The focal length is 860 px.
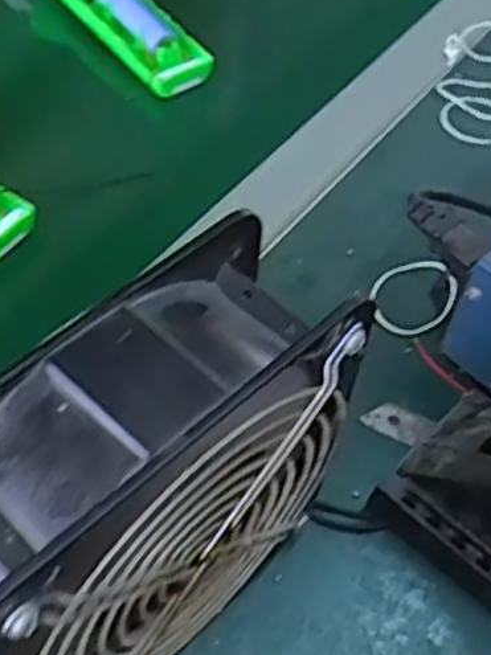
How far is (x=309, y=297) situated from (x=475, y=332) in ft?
0.294

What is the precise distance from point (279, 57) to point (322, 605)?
1030 mm

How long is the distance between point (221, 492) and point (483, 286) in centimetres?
18.6

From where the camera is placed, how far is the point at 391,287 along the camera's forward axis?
1.492ft

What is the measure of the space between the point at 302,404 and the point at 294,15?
1.041 m

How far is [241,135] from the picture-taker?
1.366 meters

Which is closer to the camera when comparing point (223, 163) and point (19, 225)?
point (19, 225)

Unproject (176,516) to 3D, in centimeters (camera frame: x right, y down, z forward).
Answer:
(-1.9, 5.4, 23.8)

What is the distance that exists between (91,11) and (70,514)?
465 mm

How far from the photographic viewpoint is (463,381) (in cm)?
42.1

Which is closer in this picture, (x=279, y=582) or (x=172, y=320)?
(x=172, y=320)

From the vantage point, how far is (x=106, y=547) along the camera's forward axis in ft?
0.701

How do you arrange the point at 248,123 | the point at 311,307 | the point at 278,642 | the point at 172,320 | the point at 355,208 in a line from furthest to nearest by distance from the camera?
the point at 248,123
the point at 355,208
the point at 311,307
the point at 278,642
the point at 172,320

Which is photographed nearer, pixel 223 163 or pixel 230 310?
pixel 230 310

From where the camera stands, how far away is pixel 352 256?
1.548 feet

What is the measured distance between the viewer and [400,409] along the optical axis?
1.347ft

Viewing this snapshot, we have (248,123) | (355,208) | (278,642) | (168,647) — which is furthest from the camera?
(248,123)

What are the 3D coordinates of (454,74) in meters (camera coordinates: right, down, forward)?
(0.135, -0.162, 0.580)

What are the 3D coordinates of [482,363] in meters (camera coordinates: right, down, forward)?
(0.111, 0.017, 0.406)

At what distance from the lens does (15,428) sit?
0.226 m

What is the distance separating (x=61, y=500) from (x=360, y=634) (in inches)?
6.94

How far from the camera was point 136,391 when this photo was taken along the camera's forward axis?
226 mm

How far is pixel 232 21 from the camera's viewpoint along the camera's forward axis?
48.44 inches
